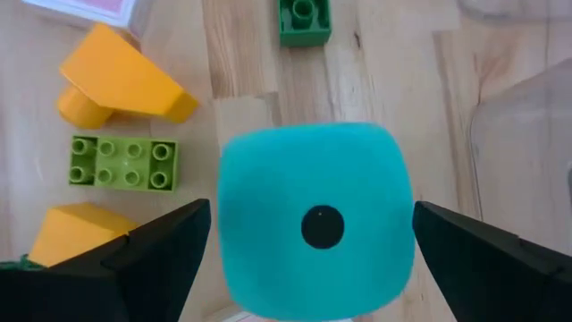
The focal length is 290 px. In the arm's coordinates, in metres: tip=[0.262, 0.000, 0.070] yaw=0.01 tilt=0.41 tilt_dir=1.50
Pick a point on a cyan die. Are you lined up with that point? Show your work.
Cyan die: pixel (315, 219)
Going straight down, the gripper lands at: (314, 211)
Offset right in the picture ≈ -0.001 m
Offset up in the picture ≈ -0.003 m
Picture right, in the arm's axes = (cos(yaw), sin(yaw)) = (cos(0.01), sin(0.01)) = (1.000, 0.010)
Picture up, in the arm's axes = (-sin(yaw), cos(yaw)) = (-0.010, 1.000)
Move = offset right · picture right + offset up · picture up = -0.001 · (1.000, 0.010) + (-0.003) · (-0.010, 1.000) = (-0.001, -0.003) m
New position = tip + move = (0.262, 0.000) + (-0.001, -0.003) = (0.261, -0.003) m
Length of the move = √((-0.001)² + (-0.003)²) = 0.003 m
Lined up (within 0.02 m)? 0.003 < 0.02, so yes
